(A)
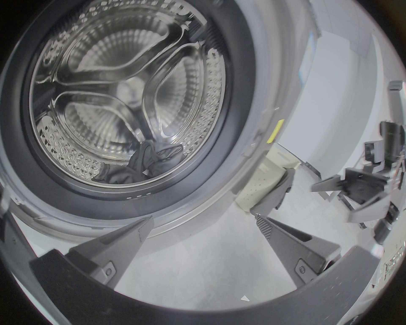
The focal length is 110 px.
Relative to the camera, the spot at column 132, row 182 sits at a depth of 0.220 m.
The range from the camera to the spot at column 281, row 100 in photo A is 0.155 m.
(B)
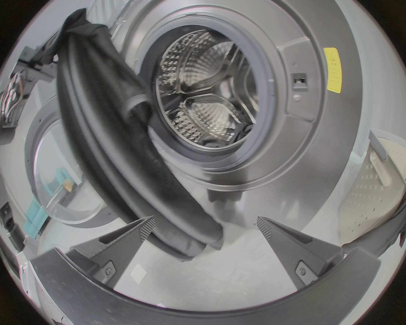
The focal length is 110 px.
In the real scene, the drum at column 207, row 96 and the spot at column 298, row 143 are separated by 0.436 m, point to point.
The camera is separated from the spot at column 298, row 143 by 0.134 m.
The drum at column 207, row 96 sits 0.455 m from the camera.
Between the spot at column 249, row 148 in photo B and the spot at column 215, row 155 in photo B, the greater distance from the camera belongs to the spot at column 215, row 155 in photo B.
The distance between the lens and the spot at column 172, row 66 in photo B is 0.359 m.
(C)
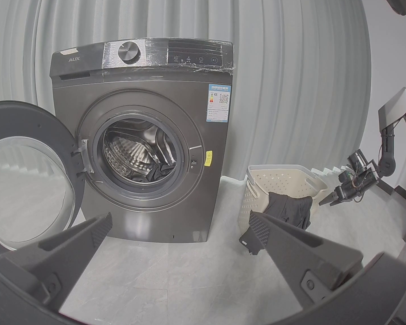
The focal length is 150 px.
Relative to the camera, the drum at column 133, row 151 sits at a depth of 0.728 m.
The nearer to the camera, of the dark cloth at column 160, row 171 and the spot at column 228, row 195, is the dark cloth at column 160, row 171.
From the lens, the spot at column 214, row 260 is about 0.649 m away.
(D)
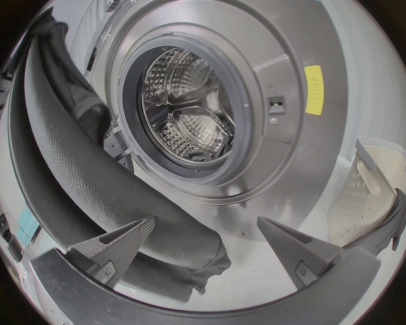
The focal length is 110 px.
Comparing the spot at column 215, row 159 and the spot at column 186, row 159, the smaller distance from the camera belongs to the spot at column 215, row 159.
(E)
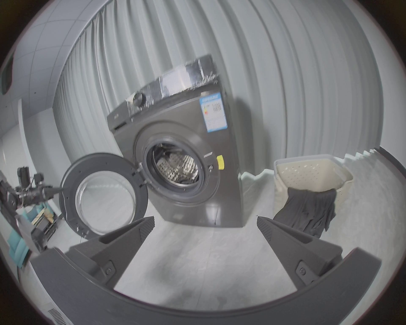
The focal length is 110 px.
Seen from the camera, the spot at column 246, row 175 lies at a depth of 1.052 m.
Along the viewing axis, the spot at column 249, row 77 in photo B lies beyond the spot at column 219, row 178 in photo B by 0.044 m.
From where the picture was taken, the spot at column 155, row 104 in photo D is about 0.444 m away.
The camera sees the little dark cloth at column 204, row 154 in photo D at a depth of 0.394 m.
